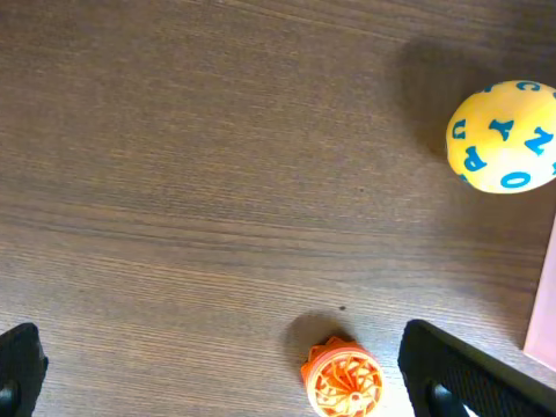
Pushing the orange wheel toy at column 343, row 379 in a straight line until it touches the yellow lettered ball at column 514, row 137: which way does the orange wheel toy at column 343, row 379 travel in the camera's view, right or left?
Right.
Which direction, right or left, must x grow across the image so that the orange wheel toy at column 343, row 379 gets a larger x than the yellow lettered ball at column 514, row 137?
Left.
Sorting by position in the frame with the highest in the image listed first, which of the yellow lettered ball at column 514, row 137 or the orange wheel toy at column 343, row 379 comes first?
The yellow lettered ball.
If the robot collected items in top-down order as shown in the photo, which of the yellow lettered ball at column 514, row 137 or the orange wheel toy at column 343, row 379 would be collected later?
The orange wheel toy.
